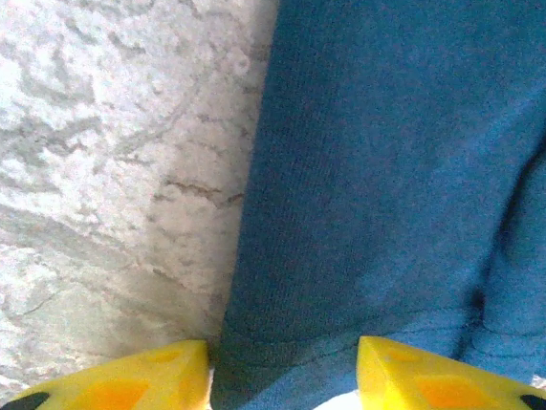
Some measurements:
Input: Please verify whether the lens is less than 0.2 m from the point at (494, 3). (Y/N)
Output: Y
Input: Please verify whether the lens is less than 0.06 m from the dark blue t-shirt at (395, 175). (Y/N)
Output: N
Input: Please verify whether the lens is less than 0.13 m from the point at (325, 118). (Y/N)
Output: Y
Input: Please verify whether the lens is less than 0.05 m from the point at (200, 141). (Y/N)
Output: N
